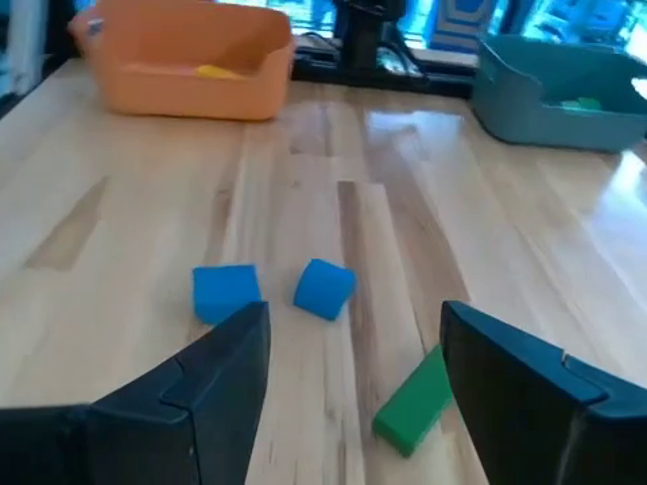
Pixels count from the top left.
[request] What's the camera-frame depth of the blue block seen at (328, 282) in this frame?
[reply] About 0.28 metres
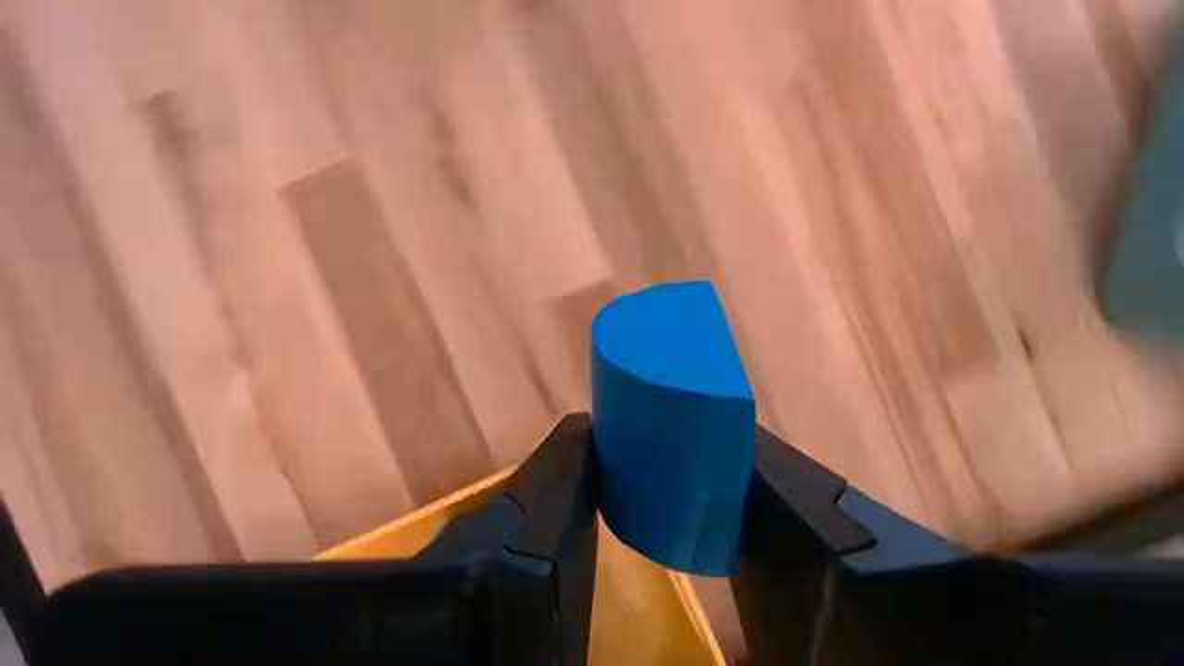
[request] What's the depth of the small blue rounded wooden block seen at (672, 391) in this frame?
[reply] About 0.08 metres
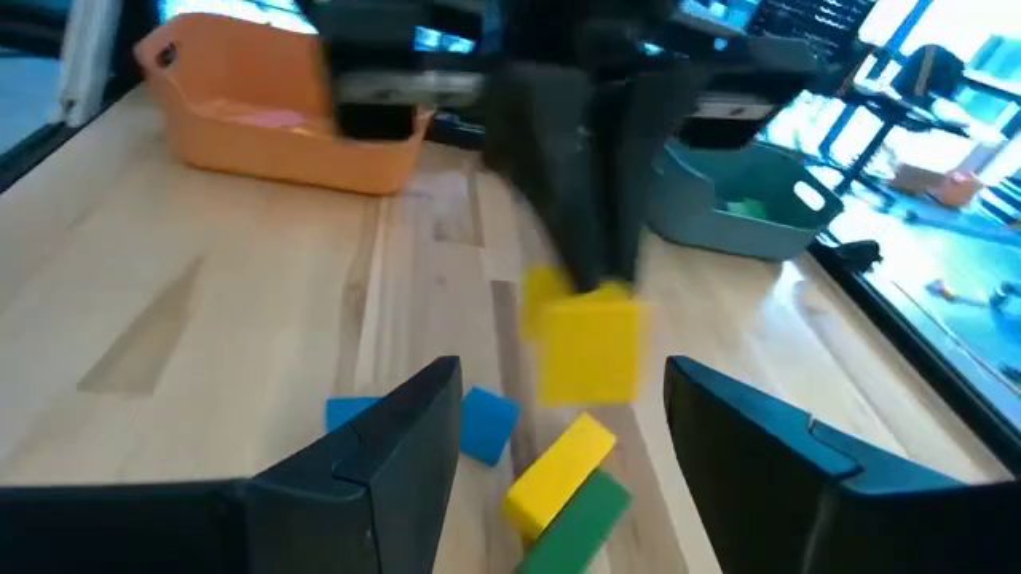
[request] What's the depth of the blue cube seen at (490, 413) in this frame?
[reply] About 0.28 metres
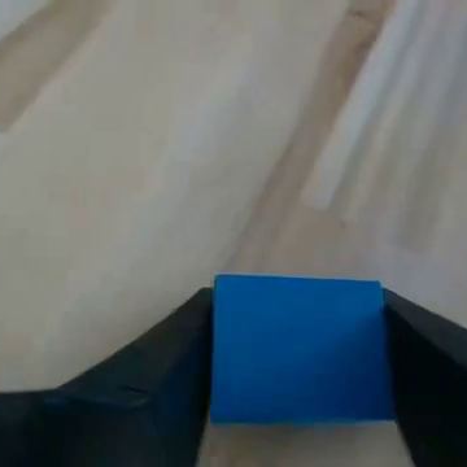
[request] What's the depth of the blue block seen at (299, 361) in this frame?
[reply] About 0.09 metres
